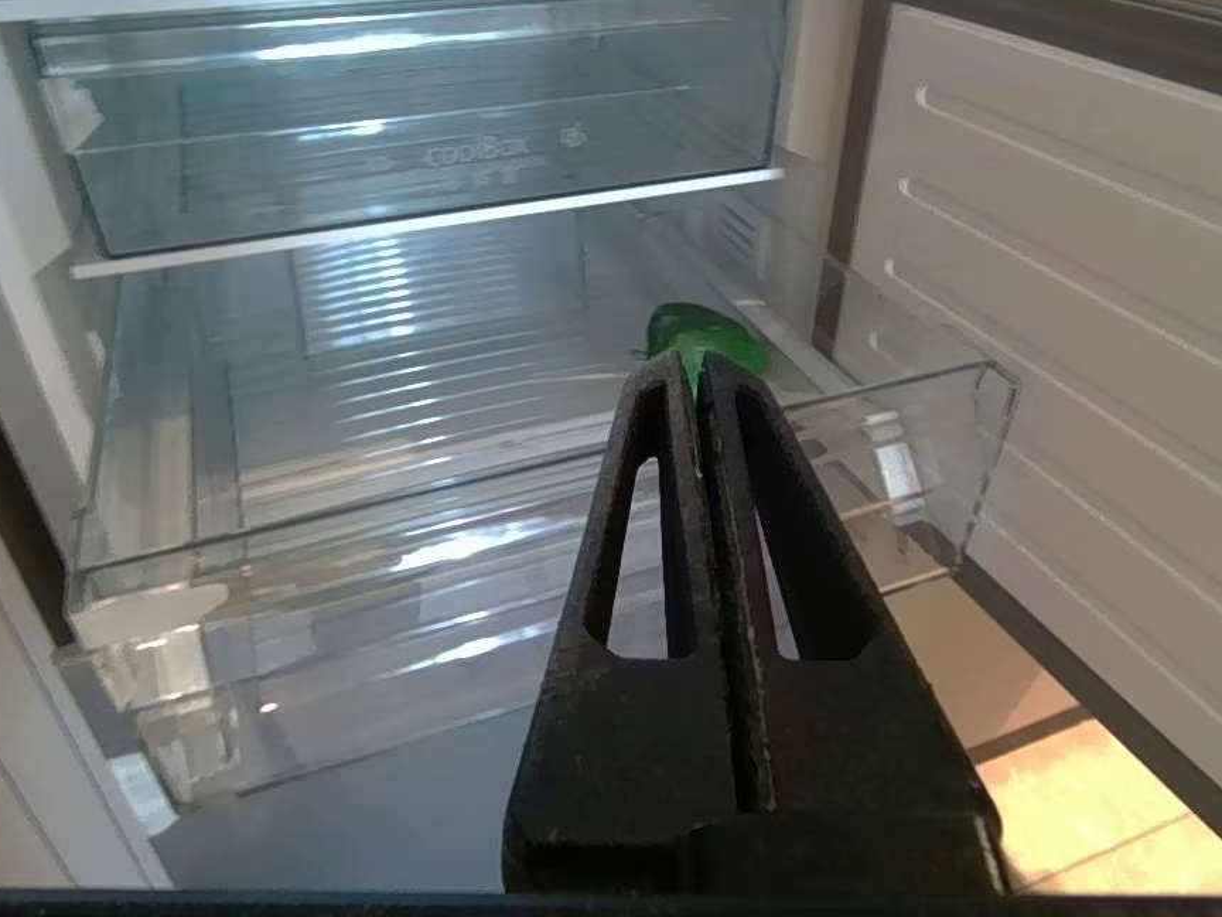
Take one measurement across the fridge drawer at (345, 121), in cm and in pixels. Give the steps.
Real size ≈ 43.3 cm
Opposite edges: (61, 140), (775, 93)
Size in the image = √((775 - 61)² + (140 - 93)²) = 716 px
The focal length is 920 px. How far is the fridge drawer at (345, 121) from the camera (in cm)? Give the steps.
Depth = focal length × real size / size in the image = 920 × 43.3 / 716 = 55.6 cm
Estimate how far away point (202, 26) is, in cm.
46.6
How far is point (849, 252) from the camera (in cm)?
60.8
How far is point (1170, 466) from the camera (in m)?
0.419
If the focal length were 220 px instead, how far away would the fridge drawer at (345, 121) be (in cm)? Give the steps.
Depth = focal length × real size / size in the image = 220 × 43.3 / 716 = 13.3 cm
